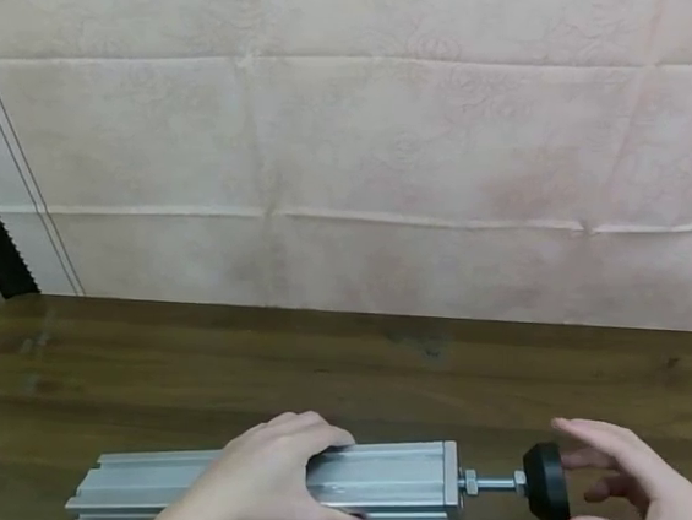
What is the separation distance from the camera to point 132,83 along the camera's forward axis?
524mm

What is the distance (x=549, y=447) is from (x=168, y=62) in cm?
46.7

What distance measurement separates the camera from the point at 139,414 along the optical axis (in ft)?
1.94

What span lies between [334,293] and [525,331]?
0.24 metres

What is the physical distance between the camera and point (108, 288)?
2.394 feet

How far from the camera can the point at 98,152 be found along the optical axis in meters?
0.58

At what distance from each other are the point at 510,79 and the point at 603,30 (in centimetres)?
8.2

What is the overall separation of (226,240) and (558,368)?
0.41 meters

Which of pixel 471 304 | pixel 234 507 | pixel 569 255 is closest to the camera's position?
pixel 234 507

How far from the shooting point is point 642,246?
652 mm

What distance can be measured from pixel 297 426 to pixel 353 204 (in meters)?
0.28

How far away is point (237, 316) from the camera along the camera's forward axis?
720 millimetres

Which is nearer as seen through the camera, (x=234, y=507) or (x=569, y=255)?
(x=234, y=507)

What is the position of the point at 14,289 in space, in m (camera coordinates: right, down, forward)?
(-0.428, 0.042, 0.735)

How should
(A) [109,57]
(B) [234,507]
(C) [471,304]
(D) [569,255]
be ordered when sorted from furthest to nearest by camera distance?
(C) [471,304]
(D) [569,255]
(A) [109,57]
(B) [234,507]

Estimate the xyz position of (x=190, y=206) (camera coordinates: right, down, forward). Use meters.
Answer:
(-0.174, -0.066, 0.635)

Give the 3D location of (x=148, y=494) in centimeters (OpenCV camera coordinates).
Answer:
(-16.1, 21.0, 48.1)

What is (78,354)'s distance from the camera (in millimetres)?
652

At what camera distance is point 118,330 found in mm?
689

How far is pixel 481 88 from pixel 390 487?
1.225 feet

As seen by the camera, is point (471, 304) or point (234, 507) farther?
point (471, 304)

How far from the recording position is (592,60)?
0.49 metres
